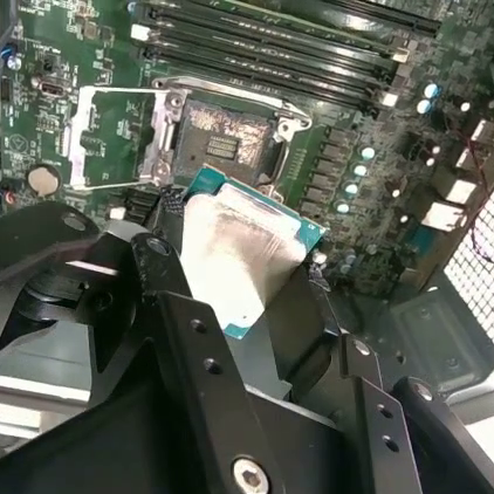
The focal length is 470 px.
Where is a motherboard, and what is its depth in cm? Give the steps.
Position in the image: (329, 104)
Endpoints: (4, 148), (488, 148)
Size in pixels = 488 - 4 = 484 px
True size: about 31.0 cm
Depth = focal length * true size / size in pixels = 470 * 31.0 / 484 = 30.1 cm
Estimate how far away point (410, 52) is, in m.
0.269
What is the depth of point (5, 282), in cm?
8.0
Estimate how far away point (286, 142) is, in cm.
29.8
